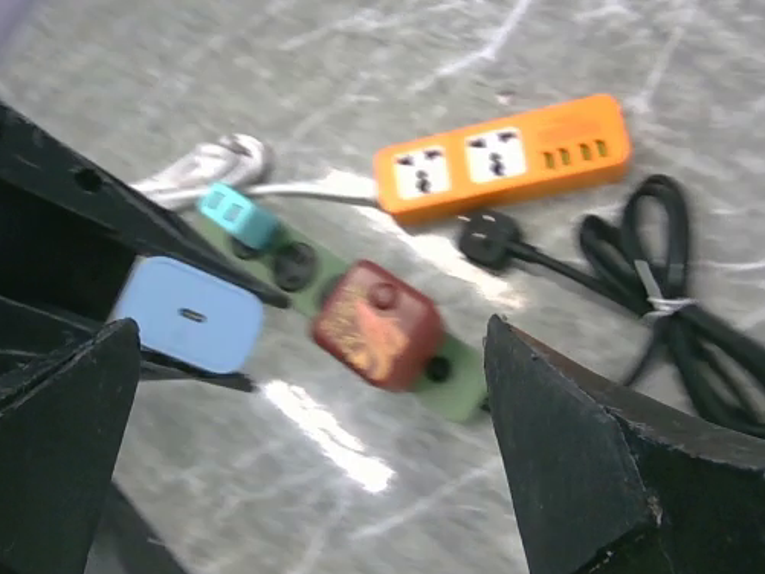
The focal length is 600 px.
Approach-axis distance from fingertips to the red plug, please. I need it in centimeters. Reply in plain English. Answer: I'd say 10.2 cm.
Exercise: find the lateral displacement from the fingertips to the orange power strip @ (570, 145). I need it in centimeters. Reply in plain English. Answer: About 15.6 cm to the right, I think.
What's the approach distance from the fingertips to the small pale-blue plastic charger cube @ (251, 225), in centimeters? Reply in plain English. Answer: 19.7 cm more.
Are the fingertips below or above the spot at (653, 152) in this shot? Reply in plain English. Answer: In the shot, the fingertips are below the spot at (653, 152).
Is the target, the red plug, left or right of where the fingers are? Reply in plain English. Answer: Right, I think.
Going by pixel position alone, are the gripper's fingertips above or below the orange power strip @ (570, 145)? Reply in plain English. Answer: The gripper's fingertips appear below the orange power strip @ (570, 145) in the image.
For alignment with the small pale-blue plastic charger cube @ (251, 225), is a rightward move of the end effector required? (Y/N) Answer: N
